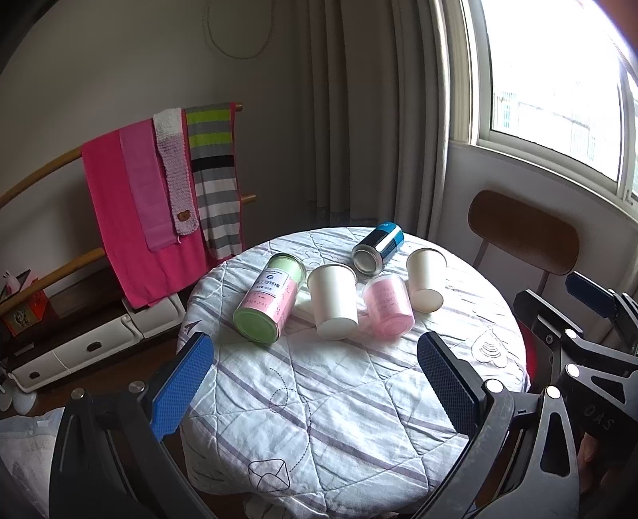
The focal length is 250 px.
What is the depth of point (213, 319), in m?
0.35
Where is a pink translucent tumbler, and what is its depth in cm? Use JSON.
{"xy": [386, 298], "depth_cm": 30.0}
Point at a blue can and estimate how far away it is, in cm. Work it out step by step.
Pixel: (373, 253)
Edge pixels: (366, 236), (389, 259)
Size in the image = √((389 − 366)² + (259 − 236)²) = 33 px
True size ≈ 5.8 cm
Depth = focal length × true size / size in the image = 250 × 5.8 / 33 = 43.9 cm
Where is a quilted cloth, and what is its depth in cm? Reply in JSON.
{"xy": [322, 428], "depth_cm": 20.9}
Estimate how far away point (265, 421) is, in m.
0.22
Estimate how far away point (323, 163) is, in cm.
125.4
